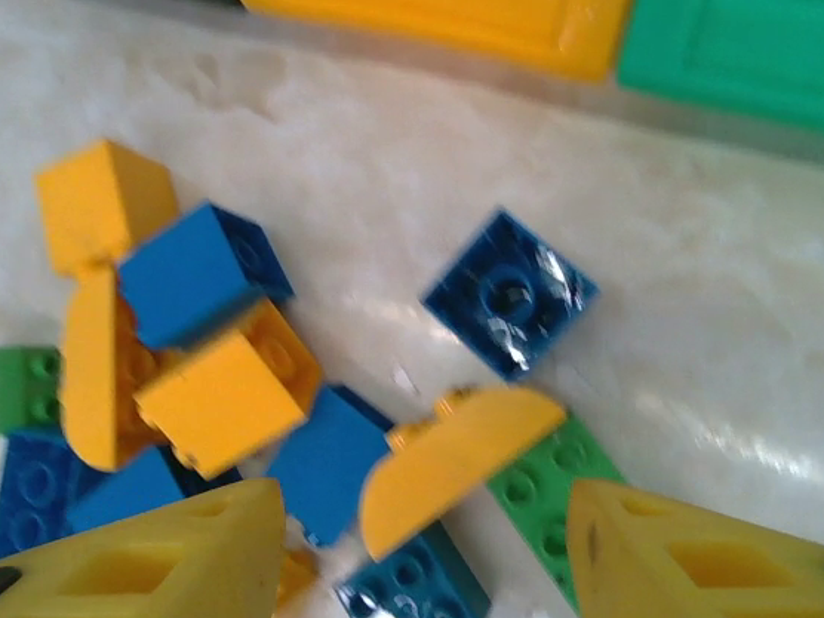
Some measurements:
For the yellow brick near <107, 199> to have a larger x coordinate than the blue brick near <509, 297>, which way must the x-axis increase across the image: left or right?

Left.

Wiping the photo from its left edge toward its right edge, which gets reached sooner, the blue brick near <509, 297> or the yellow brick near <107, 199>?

The yellow brick.

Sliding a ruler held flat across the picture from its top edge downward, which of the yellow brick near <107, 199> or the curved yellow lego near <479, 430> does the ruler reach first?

The yellow brick.

